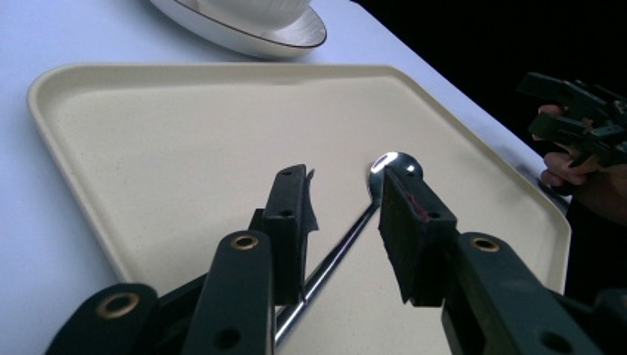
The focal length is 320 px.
<question>Which object lies further away from the lens, the spot at column 333, row 45 or the spot at column 99, row 124?</question>
<answer>the spot at column 333, row 45</answer>
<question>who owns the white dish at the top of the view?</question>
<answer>I can't tell who owns it from the photo.</answer>
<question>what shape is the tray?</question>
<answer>It's roughly rectangular with rounded corners.</answer>
<question>In this picture, how far from the camera is the spoon at column 348, row 237?</question>
<answer>Depth: 0.186 meters.</answer>
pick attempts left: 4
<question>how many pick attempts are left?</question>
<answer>There are 4 pick attempts left.</answer>
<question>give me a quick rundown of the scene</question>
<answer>A metal spoon lies on a beige tray, with the dark gripper jaws open in front of it. White dishware sits on the pale surface behind the tray. On the right, a hand is holding another dark device against a black background.</answer>
